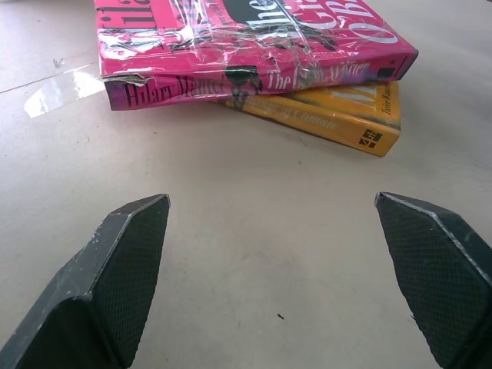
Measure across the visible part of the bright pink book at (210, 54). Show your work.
Real size ≈ 20.7 cm
Edges: (100, 54), (417, 54)
Size in the image = 417 - 100 = 317 px
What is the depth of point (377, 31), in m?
0.225
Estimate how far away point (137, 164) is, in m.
0.163
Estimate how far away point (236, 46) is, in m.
0.188
